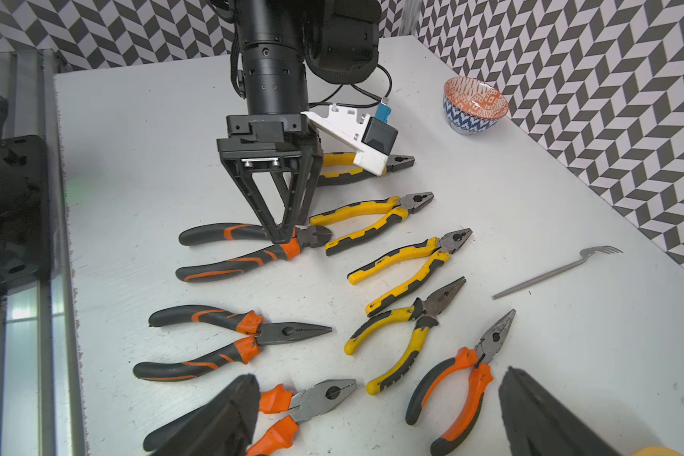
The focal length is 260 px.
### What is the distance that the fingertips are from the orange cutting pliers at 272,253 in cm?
~22.5 centimeters

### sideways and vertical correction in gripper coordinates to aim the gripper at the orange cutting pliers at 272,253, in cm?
10.4 centimeters left, 6.5 centimeters down

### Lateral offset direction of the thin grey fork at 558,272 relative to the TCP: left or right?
right

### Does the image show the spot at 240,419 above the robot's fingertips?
no

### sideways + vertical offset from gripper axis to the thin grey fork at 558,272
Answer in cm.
26.2 centimeters right, 12.0 centimeters down

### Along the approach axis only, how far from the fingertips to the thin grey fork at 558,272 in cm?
~23.9 centimeters

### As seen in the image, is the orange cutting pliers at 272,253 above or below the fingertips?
above

